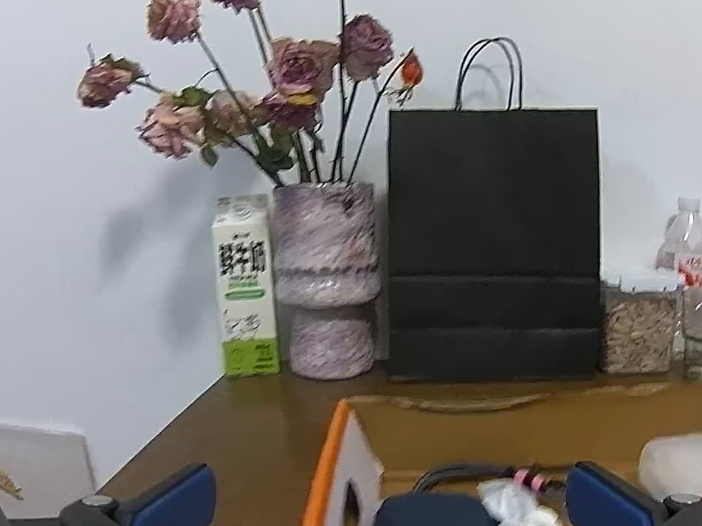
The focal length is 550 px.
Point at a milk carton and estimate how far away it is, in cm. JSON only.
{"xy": [244, 287], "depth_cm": 68.8}
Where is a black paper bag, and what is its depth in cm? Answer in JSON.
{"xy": [493, 251], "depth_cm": 63.9}
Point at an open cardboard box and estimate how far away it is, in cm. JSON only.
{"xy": [335, 463], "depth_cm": 32.2}
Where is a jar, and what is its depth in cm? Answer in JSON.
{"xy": [635, 328], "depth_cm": 64.4}
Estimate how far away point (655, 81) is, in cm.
66.6
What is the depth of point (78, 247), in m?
0.802
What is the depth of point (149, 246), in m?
0.791
